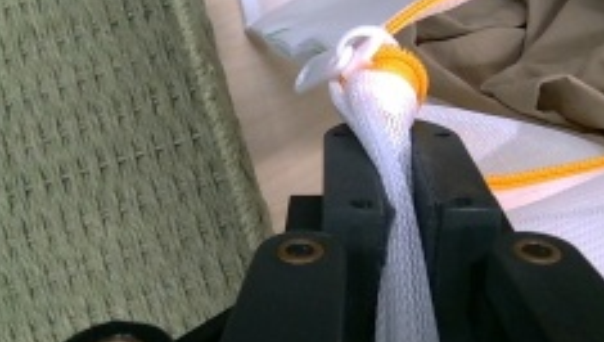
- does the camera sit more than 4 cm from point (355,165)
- yep
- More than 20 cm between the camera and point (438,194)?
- nope
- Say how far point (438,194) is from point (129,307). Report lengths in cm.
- 25.5 cm
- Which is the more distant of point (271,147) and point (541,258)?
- point (271,147)
